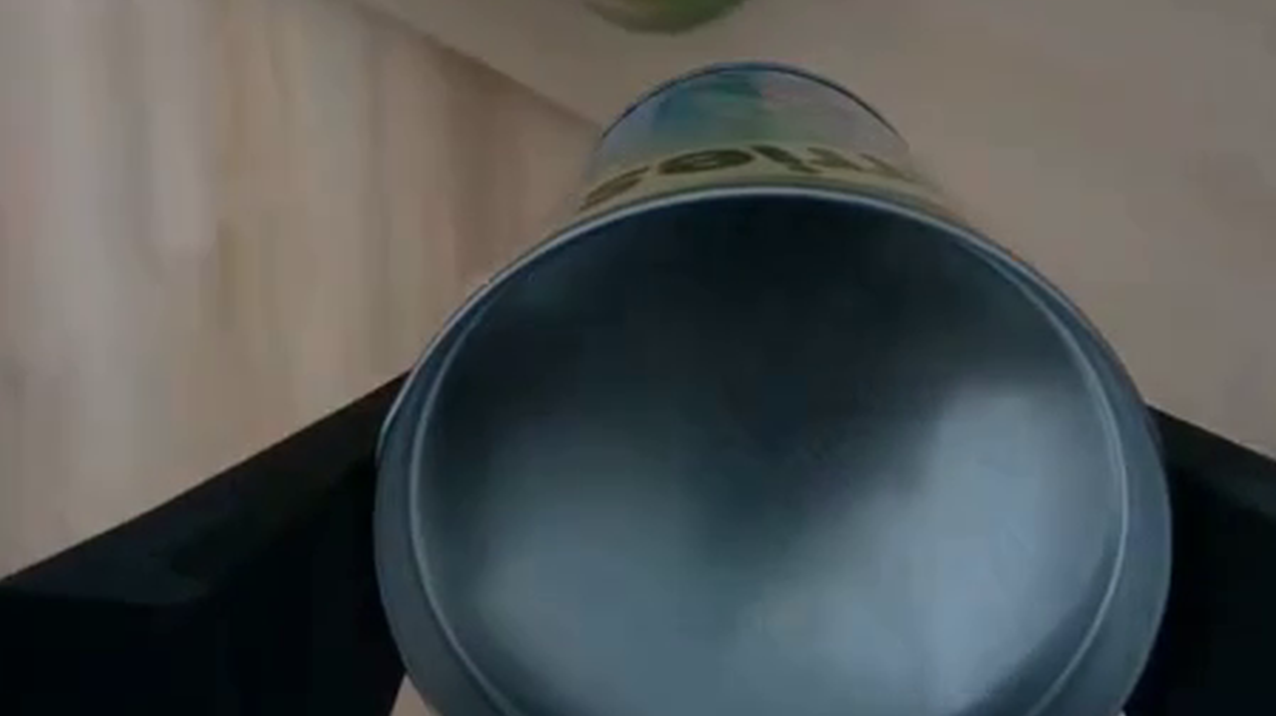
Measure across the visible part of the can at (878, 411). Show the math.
Actual size ~ 6.4 cm
Opposite edges: (393, 411), (1143, 411)
Size in pixels = 1143 - 393 = 750 px
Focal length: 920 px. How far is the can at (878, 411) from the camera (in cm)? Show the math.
Distance from the camera = focal length * actual size / size in pixels = 920 * 6.4 / 750 = 7.9 cm
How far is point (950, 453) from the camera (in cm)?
8.1
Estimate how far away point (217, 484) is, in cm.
7.3
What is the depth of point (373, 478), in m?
0.079
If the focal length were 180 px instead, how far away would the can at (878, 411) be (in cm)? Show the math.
Distance from the camera = focal length * actual size / size in pixels = 180 * 6.4 / 750 = 1.5 cm
